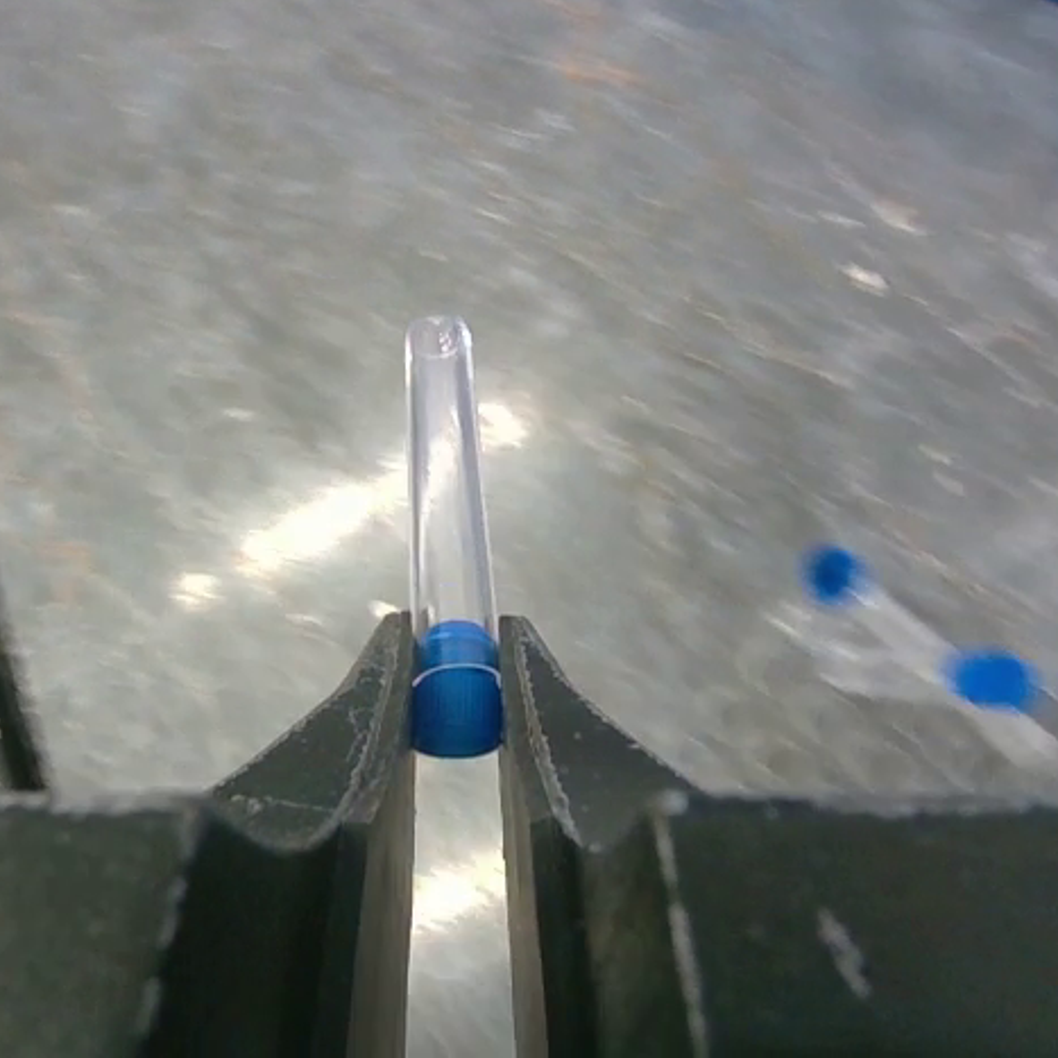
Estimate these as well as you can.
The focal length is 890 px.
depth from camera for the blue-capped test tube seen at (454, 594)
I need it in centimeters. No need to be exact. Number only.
13

